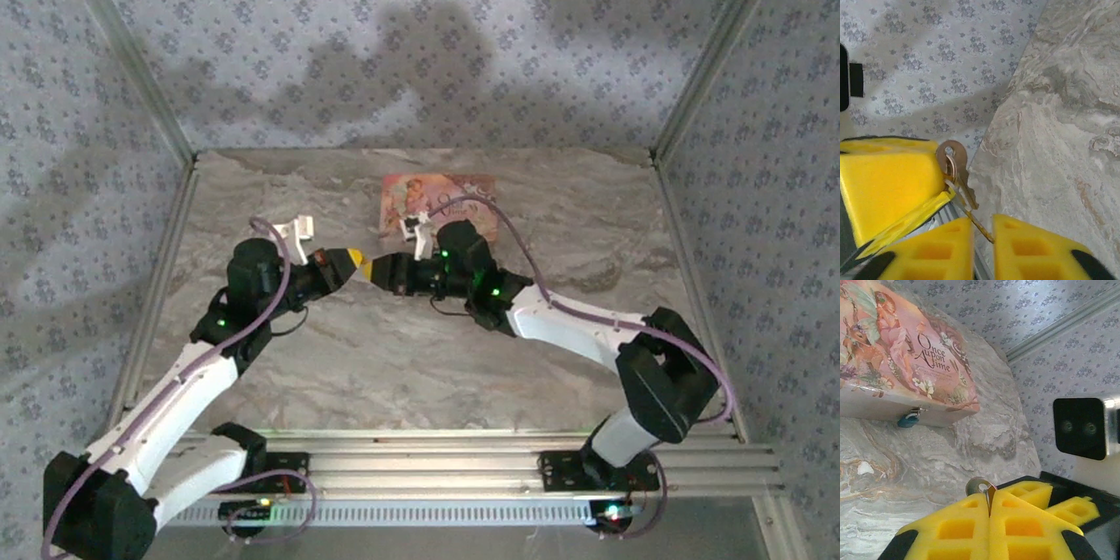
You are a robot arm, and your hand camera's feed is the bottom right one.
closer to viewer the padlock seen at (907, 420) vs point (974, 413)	The padlock seen at (907, 420).
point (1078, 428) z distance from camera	152 millimetres.
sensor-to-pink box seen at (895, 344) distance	310 millimetres.
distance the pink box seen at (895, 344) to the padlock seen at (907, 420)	106 millimetres.
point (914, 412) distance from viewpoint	333 millimetres.
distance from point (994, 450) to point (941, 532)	503 millimetres.
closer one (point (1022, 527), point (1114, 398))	Point (1022, 527).
